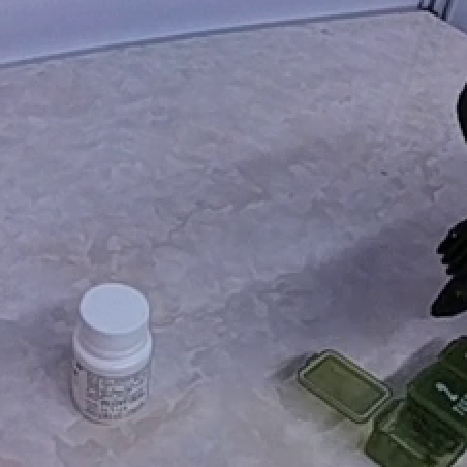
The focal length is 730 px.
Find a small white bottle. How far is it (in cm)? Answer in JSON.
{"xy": [114, 344], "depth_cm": 27.6}
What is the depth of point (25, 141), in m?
0.454
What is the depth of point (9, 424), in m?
0.287
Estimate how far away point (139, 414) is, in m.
0.313
